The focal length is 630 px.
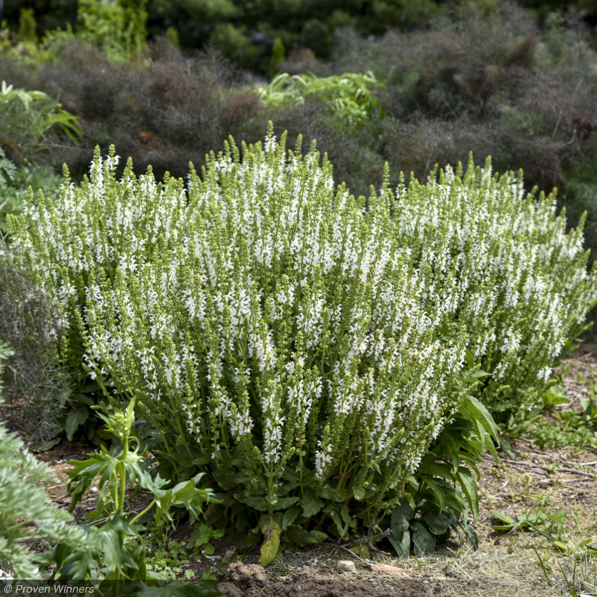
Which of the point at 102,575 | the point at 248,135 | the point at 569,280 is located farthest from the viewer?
the point at 248,135

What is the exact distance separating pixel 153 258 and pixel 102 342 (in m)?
0.59

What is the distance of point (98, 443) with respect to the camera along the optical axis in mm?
3420

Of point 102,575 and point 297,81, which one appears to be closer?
point 102,575

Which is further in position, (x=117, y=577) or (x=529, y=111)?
(x=529, y=111)

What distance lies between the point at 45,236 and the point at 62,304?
48 cm

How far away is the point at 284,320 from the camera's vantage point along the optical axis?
248 centimetres

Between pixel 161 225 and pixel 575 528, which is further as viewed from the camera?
pixel 161 225

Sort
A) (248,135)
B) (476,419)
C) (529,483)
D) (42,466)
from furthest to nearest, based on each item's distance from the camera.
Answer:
(248,135) > (529,483) > (476,419) > (42,466)

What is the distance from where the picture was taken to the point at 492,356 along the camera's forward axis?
148 inches

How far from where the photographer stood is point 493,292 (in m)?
3.63

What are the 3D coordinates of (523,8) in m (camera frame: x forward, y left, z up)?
(11.96, -4.30, 5.54)

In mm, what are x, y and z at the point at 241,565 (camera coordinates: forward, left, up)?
(2271, 207, -968)

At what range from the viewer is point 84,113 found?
23.7 feet

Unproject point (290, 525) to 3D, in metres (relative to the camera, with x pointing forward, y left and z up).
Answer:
(2.47, 0.03, -0.90)

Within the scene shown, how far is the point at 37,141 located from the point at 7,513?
5.34m

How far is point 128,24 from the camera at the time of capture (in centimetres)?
1388

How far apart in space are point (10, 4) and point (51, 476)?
71.3ft

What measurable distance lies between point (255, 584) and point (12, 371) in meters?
1.71

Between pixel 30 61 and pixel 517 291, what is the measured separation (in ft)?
30.2

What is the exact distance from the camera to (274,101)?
7746mm

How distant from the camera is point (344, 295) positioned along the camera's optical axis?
292cm

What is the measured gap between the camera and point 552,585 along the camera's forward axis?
7.91 feet
